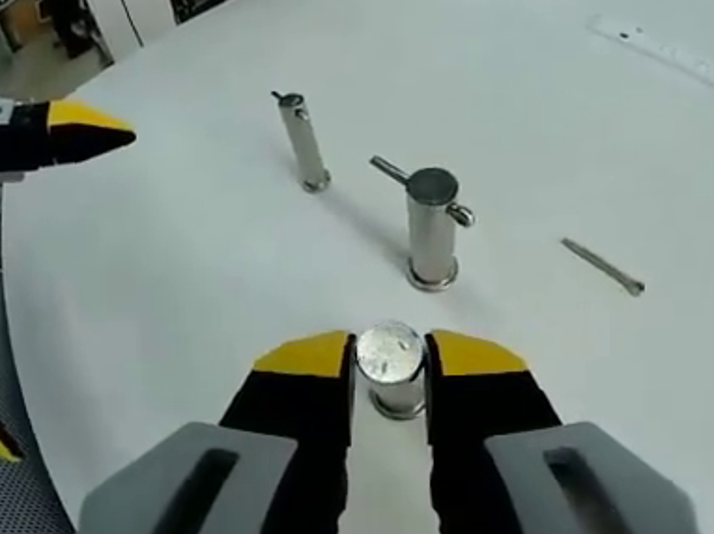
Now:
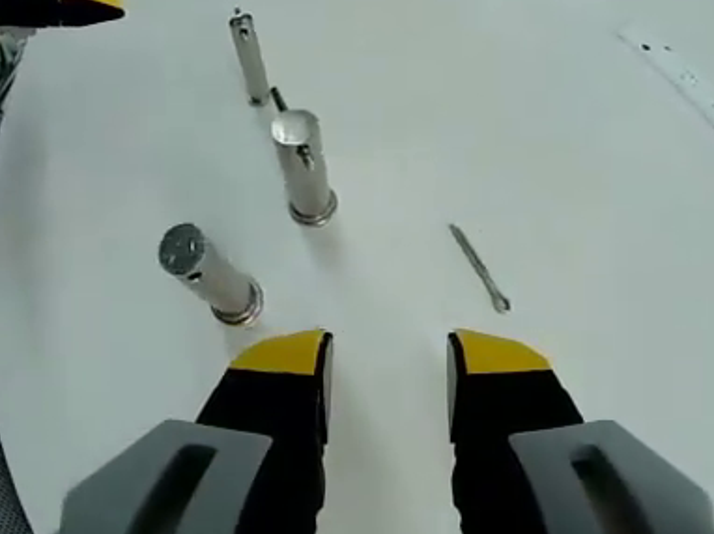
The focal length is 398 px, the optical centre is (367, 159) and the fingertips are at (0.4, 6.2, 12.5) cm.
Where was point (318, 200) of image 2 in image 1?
[445, 264]
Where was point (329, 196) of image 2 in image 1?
[452, 258]
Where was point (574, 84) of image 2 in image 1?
[587, 86]
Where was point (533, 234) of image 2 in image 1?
[628, 220]
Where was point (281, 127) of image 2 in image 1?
[411, 193]
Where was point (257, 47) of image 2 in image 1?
[309, 128]
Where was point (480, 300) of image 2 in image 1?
[614, 292]
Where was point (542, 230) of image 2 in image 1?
[633, 214]
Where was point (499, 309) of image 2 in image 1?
[635, 293]
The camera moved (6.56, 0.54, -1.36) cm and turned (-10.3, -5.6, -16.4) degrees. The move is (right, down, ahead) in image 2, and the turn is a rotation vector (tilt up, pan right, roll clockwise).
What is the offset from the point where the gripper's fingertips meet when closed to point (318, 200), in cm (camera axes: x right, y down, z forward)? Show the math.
In image 1: (445, 264)
Lens distortion: small
With the camera's turn undone = (445, 264) rotated by (10.3, 5.6, 16.4) degrees = (460, 215)
Disparity in x = 460 - 318 = 142 px
Pixels from centre = 460 - 367 = 93 px
Depth = (focal length · move right - pixels from centre · move ahead) / disparity = (398 · 6.56 - 93 · (-1.36)) / 142 = (2610.88 - (-126.48)) / 142 = 2737.36 / 142 = 19.3 cm
Right of the camera = (x - centre x) · depth / focal length = (318 - 367) · 19.3 / 398 = -2.4 cm
Down from the camera = (y - centre y) · depth / focal length = (200 - 159) · 19.3 / 398 = 2.0 cm
From the fingertips = (right, down, depth) - fingertips = (-2.4, 2.0, 19.3) - (0.4, 6.2, 12.5) = (-2.8, -4.2, 6.8) cm
If I closed now, would that point be between the fingertips? no
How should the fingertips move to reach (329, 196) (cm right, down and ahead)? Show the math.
In image 1: (452, 258)
Lens distortion: small
With the camera's turn undone = (452, 258) rotated by (10.3, 5.6, 16.4) degrees = (468, 212)
Disparity in x = 468 - 329 = 139 px
Pixels from centre = 468 - 367 = 101 px
Depth = (focal length · move right - pixels from centre · move ahead) / disparity = (398 · 6.56 - 101 · (-1.36)) / 139 = (2610.88 - (-137.36)) / 139 = 2748.24 / 139 = 19.8 cm
Right of the camera = (x - centre x) · depth / focal length = (329 - 367) · 19.8 / 398 = -1.9 cm
Down from the camera = (y - centre y) · depth / focal length = (196 - 159) · 19.8 / 398 = 1.8 cm
From the fingertips = (right, down, depth) - fingertips = (-1.9, 1.8, 19.8) - (0.4, 6.2, 12.5) = (-2.3, -4.4, 7.3) cm
If I closed now, would that point be between the fingertips? no
